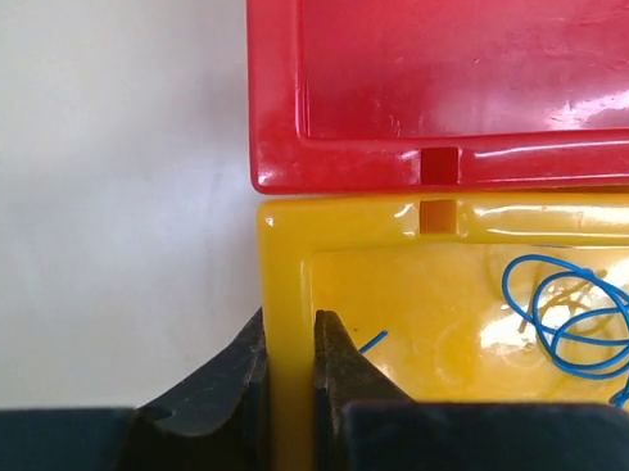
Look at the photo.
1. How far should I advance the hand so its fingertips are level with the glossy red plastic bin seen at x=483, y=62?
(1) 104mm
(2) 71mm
2
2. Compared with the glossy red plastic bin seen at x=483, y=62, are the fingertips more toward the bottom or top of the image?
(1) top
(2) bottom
2
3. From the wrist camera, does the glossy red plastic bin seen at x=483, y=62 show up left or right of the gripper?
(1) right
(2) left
1
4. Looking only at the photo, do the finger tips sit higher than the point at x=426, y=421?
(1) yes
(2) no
1
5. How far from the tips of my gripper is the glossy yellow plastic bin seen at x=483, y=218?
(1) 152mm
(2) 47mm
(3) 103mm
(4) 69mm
4
